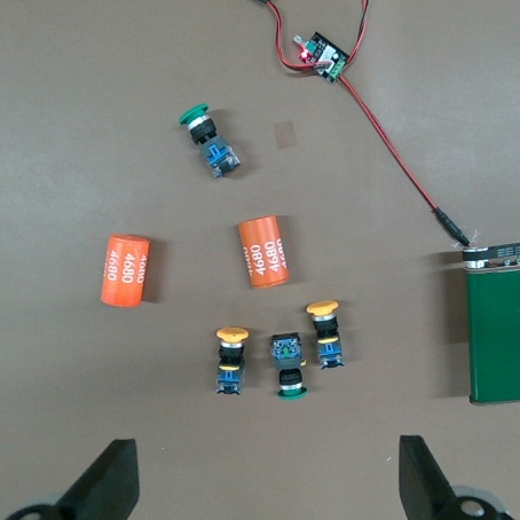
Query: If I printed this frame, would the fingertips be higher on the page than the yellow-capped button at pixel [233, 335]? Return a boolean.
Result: False.
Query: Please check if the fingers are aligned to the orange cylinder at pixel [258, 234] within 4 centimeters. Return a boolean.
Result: False
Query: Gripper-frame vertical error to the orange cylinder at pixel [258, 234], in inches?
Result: Up 3.3 inches.
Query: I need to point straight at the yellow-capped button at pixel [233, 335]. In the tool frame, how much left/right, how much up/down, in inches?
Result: Left 2.8 inches / down 1.5 inches.
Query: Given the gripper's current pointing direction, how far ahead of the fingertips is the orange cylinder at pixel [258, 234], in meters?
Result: 0.351 meters.
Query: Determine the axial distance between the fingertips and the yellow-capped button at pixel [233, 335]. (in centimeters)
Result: 37.1 centimeters.
